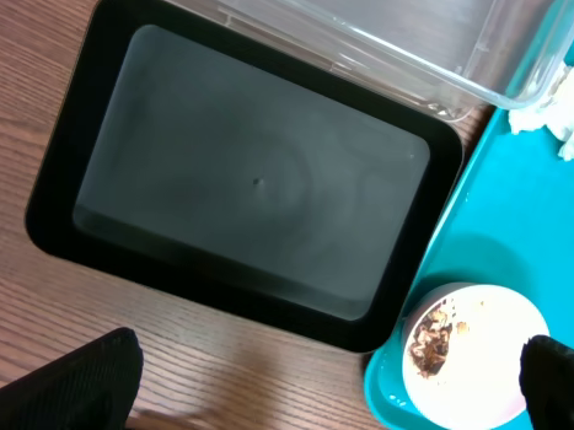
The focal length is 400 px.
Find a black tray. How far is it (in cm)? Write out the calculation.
Location: (246, 182)
Endpoints: (61, 111), (429, 236)
Span in the image = √((429 − 61)² + (236 − 111)²) = 389 px
Real span ≈ 28.0 cm
Depth = focal length × real span ÷ span in the image = 400 × 28.0 ÷ 389 = 28.8 cm
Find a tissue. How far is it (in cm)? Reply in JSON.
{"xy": [570, 111], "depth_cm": 31.3}
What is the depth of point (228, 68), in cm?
30.3
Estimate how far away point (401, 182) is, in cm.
32.9
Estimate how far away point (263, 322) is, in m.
0.310
